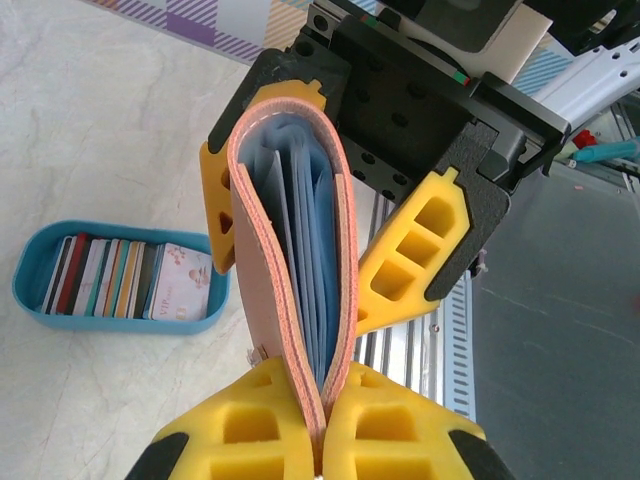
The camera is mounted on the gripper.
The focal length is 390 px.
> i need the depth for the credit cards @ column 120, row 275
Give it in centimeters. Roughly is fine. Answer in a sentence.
The distance from the camera to the credit cards @ column 120, row 275 is 39 cm.
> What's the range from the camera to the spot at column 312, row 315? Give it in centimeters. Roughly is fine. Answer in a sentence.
The depth at the spot at column 312, row 315 is 7 cm.
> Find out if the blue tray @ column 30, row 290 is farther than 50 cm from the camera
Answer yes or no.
No
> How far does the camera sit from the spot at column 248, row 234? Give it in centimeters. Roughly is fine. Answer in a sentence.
The spot at column 248, row 234 lies at roughly 8 cm from the camera.
